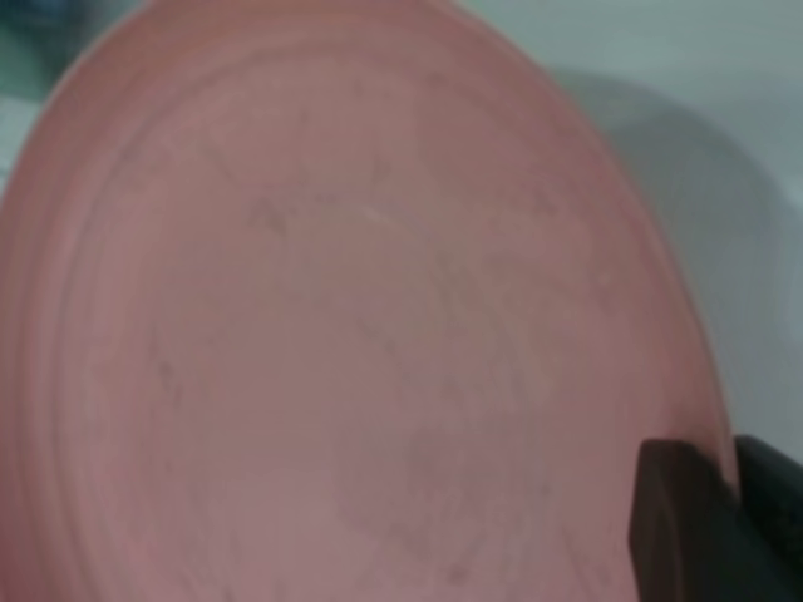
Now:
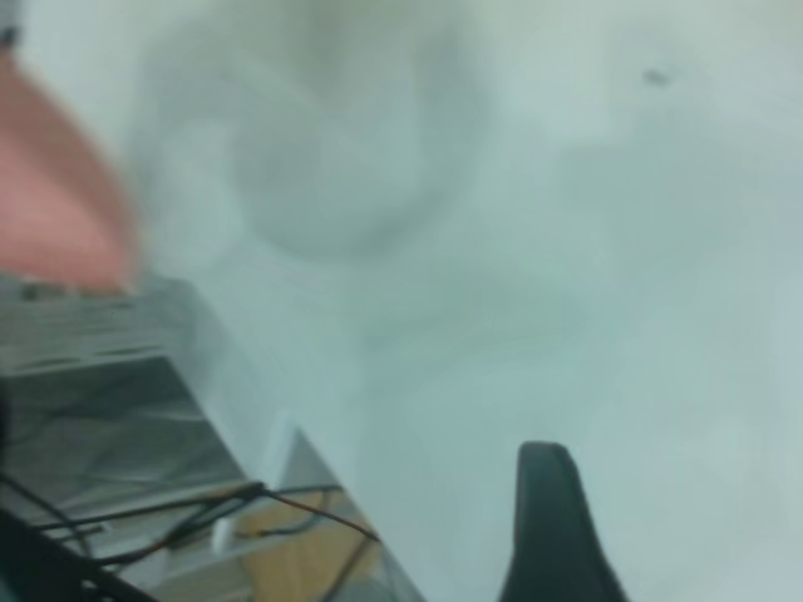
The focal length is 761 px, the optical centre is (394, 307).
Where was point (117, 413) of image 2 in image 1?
out of view
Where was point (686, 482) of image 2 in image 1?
out of view
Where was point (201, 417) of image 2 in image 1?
out of view
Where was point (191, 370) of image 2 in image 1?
out of view
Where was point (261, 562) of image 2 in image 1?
out of view
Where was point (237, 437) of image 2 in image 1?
out of view
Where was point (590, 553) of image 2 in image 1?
on the gripper
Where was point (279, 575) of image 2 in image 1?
out of view
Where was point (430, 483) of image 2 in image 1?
out of view
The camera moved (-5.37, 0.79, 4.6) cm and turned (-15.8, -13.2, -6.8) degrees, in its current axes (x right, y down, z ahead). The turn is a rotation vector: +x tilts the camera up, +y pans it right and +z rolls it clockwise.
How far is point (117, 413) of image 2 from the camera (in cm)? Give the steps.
Same point in image 1: out of view, so can't triangulate
Depth by eye ≈ 132.4 cm
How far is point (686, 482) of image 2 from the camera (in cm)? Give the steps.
Same point in image 1: out of view, so can't triangulate
Depth by eye ≈ 23.9 cm
